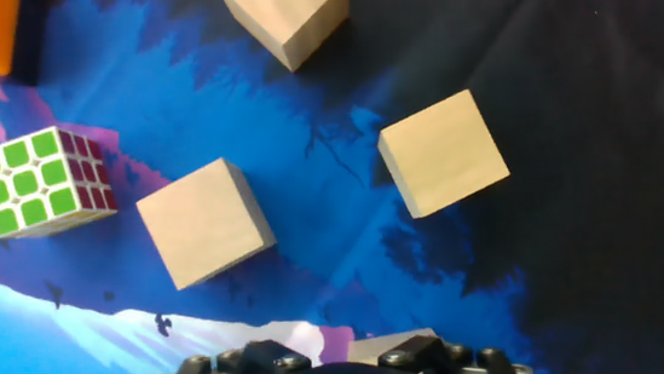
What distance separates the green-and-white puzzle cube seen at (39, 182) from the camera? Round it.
34 cm
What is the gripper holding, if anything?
The gripper doesn't appear to be holding anything, though a pale block is partly visible between its fingers.
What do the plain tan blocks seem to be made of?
Light wood
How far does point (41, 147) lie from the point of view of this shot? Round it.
34 cm
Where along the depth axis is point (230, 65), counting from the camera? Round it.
39 cm
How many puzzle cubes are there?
There is one puzzle cube.
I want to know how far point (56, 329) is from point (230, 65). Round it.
22 cm
